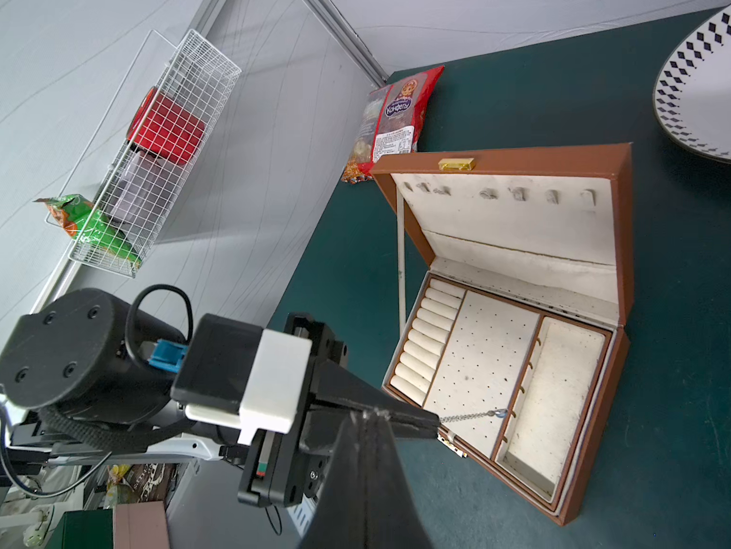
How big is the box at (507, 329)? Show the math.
True size ≈ 28.7 cm
Opposite edges: (500, 150), (515, 490)
Apparent size = √((515 - 500)² + (490 - 150)²) = 340 px
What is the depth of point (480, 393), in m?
0.353
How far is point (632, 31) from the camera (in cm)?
46.7
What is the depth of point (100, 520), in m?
0.690
